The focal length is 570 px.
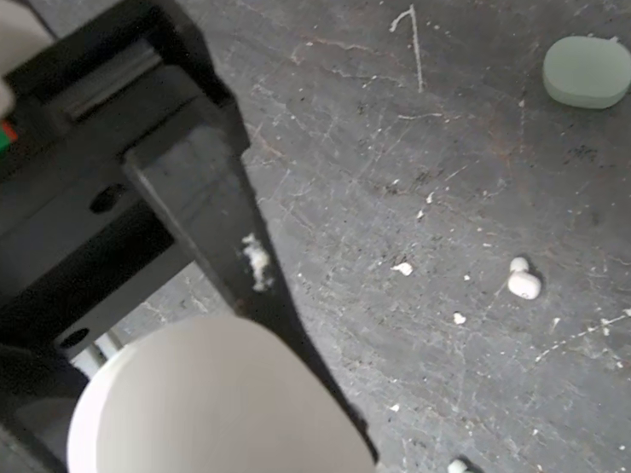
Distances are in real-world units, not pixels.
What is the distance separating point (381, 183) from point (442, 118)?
0.065m

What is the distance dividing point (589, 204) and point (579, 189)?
0.012 metres

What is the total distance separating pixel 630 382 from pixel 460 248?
0.456ft

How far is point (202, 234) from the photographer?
0.117 metres

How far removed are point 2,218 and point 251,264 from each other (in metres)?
0.045

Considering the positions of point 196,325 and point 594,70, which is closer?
point 196,325

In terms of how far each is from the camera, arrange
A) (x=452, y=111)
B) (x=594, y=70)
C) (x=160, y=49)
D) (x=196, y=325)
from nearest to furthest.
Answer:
(x=196, y=325) < (x=160, y=49) < (x=594, y=70) < (x=452, y=111)

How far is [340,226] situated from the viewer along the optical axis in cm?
42.9

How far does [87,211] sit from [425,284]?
0.987 ft

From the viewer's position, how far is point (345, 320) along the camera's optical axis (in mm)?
412

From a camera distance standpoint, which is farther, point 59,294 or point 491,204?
point 491,204

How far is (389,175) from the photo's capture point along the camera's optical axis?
1.391 feet

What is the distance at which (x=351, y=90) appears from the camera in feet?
1.473

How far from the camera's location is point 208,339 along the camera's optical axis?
0.109 meters

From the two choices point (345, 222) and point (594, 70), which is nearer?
point (594, 70)

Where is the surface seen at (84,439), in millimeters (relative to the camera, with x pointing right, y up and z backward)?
(-38, -32, -104)

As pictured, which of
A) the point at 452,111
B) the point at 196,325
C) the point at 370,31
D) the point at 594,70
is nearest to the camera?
the point at 196,325

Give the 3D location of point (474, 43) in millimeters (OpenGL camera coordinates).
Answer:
(122, 138, -423)

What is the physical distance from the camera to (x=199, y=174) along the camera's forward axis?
0.118 m

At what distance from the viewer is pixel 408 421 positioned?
1.256ft

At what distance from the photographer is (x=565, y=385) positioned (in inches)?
13.90

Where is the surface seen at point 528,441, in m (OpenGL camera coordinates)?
(0.139, -0.126, -0.354)

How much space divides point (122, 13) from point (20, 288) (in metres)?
0.058
